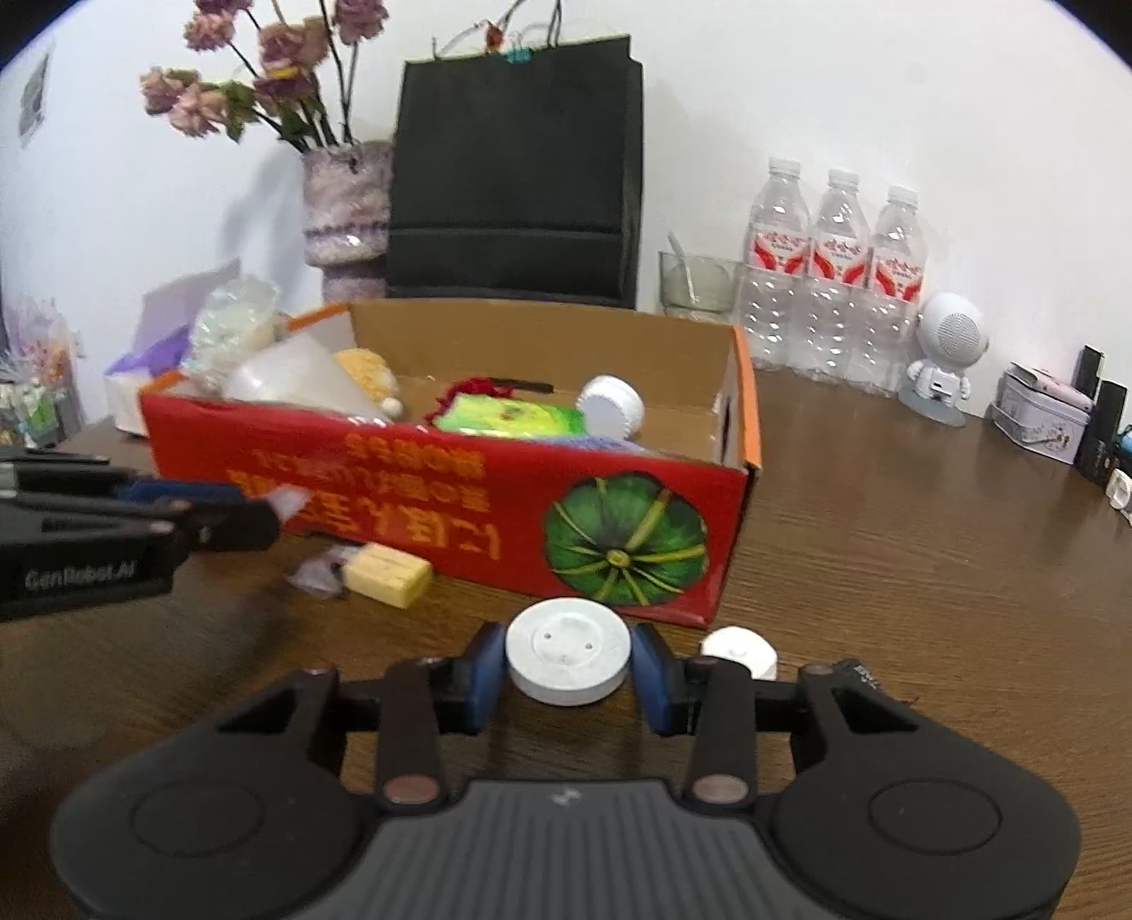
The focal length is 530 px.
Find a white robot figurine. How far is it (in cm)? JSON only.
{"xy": [945, 354], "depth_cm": 41.8}
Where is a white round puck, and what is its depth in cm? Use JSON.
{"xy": [568, 660], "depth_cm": 13.3}
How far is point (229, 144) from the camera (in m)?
0.583
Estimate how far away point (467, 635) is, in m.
0.191
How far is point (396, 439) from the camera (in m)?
0.182
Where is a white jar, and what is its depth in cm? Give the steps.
Pixel: (613, 405)
Opposite edges: (576, 401), (644, 414)
Size in pixels = sqrt((644 - 576)^2 + (414 - 401)^2) = 69 px
True size ≈ 4.3 cm
Depth = focal length * true size / size in pixels = 530 * 4.3 / 69 = 33.0 cm
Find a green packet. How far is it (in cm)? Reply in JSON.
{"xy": [510, 418], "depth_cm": 23.4}
